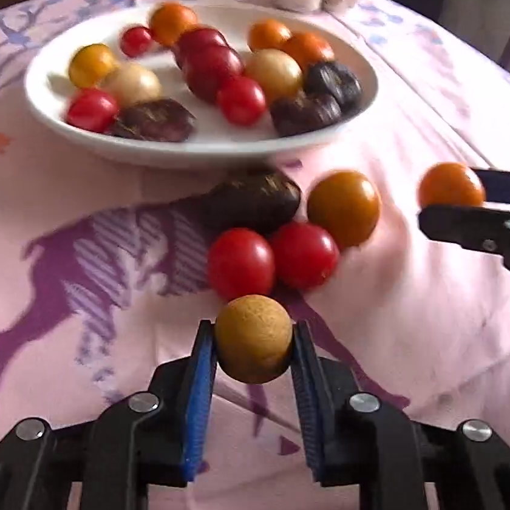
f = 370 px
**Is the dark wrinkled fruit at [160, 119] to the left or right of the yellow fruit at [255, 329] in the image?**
left

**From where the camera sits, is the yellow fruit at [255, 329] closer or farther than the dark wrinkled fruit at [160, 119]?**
closer

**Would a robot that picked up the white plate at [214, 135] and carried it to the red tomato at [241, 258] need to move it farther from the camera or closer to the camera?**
closer

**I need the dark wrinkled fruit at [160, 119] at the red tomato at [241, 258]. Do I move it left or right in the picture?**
right

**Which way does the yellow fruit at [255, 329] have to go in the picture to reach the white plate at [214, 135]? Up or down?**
up

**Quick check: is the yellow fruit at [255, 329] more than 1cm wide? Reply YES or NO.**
YES

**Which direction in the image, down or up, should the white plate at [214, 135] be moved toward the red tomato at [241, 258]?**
down

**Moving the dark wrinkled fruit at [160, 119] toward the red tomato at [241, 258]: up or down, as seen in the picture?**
down

